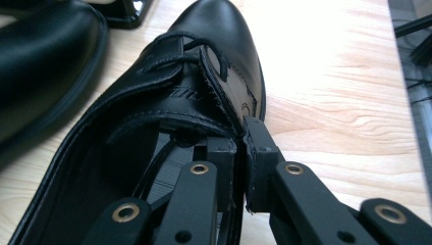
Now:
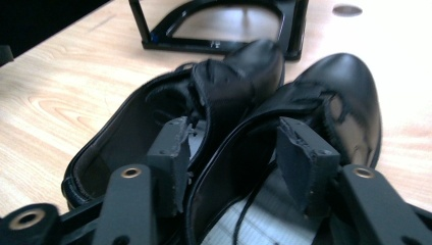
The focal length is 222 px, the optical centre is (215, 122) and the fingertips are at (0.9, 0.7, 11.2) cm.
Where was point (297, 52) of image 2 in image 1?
[134, 15]
